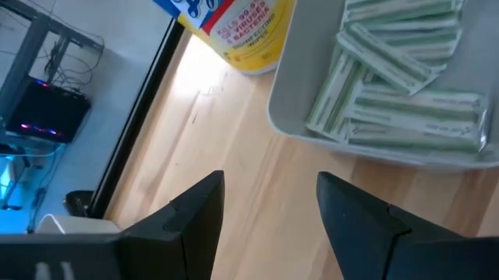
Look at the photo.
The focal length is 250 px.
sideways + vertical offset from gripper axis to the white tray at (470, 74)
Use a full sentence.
The gripper is lined up with the white tray once it moves 6.0 inches right and 1.5 inches up.

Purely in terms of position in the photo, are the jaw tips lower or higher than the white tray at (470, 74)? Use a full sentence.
The jaw tips are lower in the photo.

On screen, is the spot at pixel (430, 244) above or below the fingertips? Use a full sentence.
In the image, the spot at pixel (430, 244) is below the fingertips.

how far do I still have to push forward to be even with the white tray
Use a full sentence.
To be level with the white tray, the gripper must still advance 3.7 inches.

